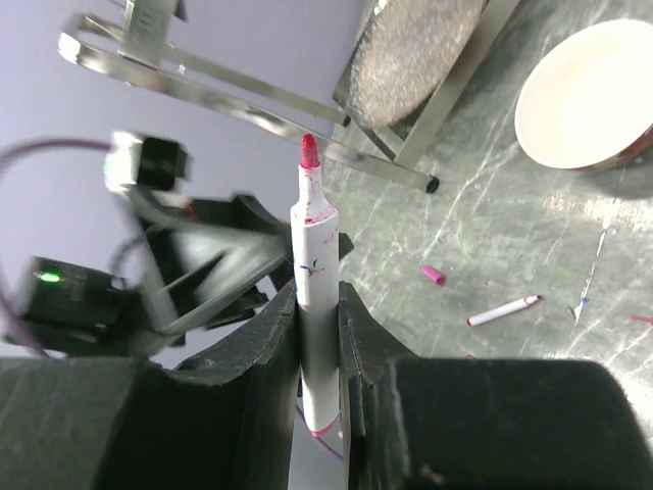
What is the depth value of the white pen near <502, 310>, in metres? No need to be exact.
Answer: 0.41 metres
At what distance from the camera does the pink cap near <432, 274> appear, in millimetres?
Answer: 489 millimetres
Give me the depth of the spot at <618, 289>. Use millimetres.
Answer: 328 millimetres
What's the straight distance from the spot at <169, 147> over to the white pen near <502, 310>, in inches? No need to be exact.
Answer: 14 inches
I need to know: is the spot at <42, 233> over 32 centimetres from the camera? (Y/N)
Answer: Y
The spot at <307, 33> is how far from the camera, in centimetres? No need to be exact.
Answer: 72 centimetres
